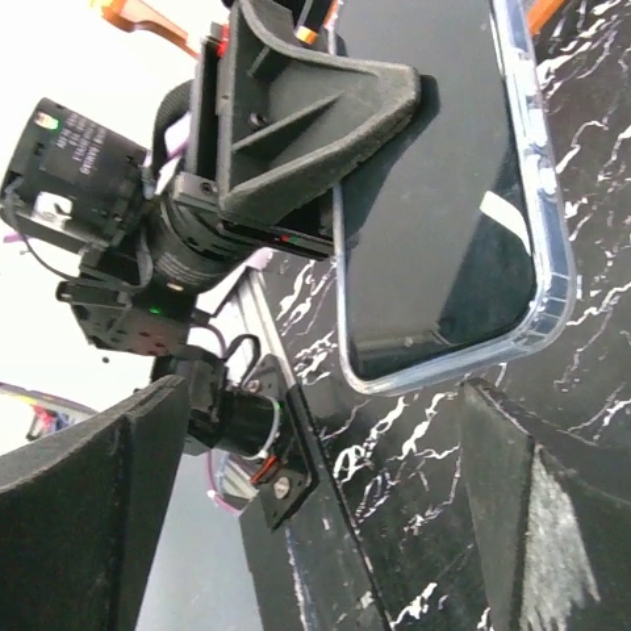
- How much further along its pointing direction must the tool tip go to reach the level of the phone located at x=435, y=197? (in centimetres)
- around 3.6 centimetres
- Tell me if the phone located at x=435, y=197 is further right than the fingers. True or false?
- true
